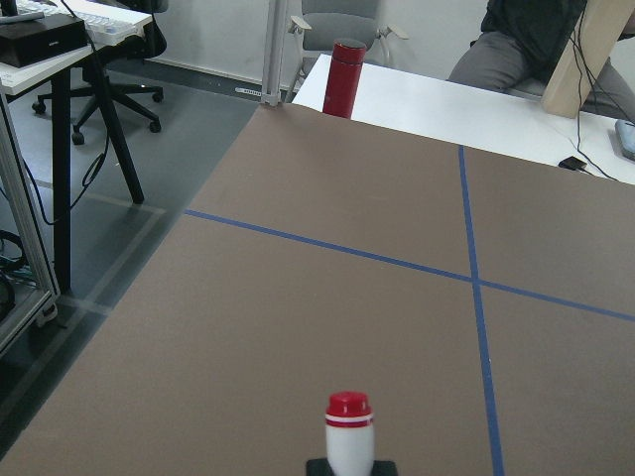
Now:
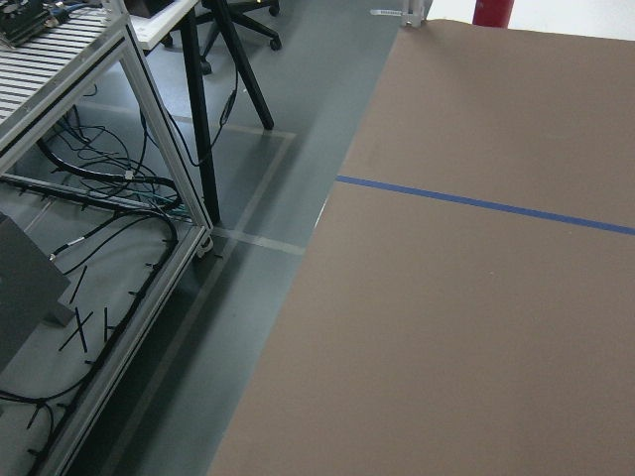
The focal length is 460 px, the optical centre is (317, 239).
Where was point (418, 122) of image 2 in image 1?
[265, 175]
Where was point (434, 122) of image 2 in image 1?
[278, 177]
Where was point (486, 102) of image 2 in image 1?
[324, 167]
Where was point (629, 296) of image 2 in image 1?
[424, 316]
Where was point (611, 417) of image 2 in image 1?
[404, 412]
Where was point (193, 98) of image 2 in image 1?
[56, 158]
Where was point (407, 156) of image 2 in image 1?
[252, 200]
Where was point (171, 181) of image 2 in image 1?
[17, 237]
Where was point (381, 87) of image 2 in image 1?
[236, 146]
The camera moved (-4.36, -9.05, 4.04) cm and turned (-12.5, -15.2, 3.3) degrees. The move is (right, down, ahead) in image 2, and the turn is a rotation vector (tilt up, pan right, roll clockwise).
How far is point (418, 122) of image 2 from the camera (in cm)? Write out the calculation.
In image 1: (265, 175)
Lens distortion: small
Corrected for the turn = (265, 175) rotated by (12.5, 15.2, -3.3) degrees = (382, 66)
Parallax in y = 66 − 122 = -56 px
Pixels from centre = 66 − 239 = -173 px
Depth = (focal length × move down − pixels from centre × move ahead) / parallax = (460 × (-9.05) − (-173) × 4.04) / (-56) = (-4163 − (-698.92)) / (-56) = -3464.08 / (-56) = 61.9 cm
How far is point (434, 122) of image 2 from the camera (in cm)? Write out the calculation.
In image 1: (278, 177)
Lens distortion: small
Corrected for the turn = (278, 177) rotated by (12.5, 15.2, -3.3) degrees = (396, 67)
Parallax in y = 67 − 122 = -55 px
Pixels from centre = 67 − 239 = -172 px
Depth = (focal length × move down − pixels from centre × move ahead) / parallax = (460 × (-9.05) − (-172) × 4.04) / (-55) = (-4163 − (-694.88)) / (-55) = -3468.12 / (-55) = 63.1 cm
